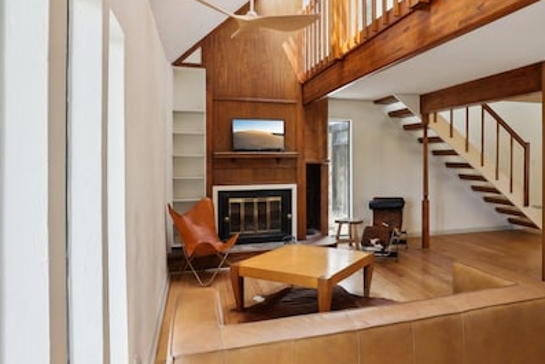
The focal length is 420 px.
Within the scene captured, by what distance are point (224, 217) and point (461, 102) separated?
3.59m

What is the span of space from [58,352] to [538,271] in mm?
5082

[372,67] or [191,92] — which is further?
[191,92]

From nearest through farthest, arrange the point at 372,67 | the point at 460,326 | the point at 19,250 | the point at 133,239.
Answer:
the point at 19,250
the point at 460,326
the point at 133,239
the point at 372,67

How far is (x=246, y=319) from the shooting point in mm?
3790

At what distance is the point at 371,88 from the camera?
18.2ft

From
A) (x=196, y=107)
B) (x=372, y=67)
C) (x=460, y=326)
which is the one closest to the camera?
(x=460, y=326)

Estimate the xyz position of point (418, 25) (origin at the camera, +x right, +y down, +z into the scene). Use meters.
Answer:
(1.02, -1.10, 2.78)

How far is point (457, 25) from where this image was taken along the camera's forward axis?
2.32 meters

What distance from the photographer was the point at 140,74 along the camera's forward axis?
2.94 metres

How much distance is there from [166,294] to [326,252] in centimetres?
170

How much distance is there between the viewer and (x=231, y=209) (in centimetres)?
620

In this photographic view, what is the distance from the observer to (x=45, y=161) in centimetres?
116

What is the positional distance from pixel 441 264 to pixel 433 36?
11.5 feet

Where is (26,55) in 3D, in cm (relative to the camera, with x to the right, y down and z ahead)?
(-59, -32, 113)

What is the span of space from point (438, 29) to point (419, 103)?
3.56 metres

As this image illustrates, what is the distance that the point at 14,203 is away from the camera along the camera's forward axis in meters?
1.14

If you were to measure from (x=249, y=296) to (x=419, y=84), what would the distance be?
3.19 metres

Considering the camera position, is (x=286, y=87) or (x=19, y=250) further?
(x=286, y=87)

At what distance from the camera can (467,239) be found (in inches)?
260

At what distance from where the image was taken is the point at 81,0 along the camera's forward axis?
1.74m

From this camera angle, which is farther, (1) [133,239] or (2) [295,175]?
(2) [295,175]

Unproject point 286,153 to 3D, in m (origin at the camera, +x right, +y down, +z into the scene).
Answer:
(0.23, -0.44, 6.30)
